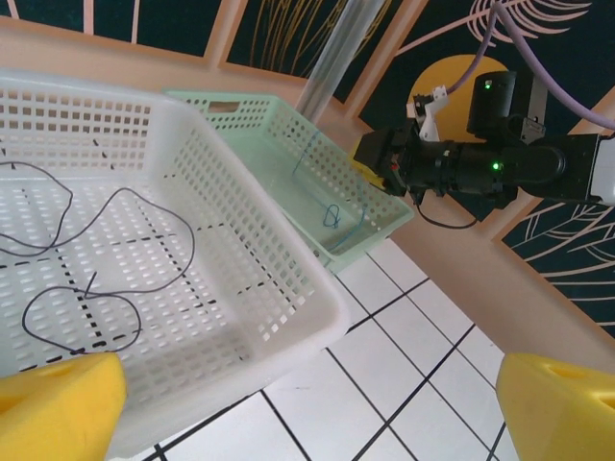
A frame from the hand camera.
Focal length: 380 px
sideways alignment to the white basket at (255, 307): left by 5.4 cm
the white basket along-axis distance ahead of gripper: 24.1 cm
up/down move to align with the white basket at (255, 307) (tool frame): down by 16.6 cm
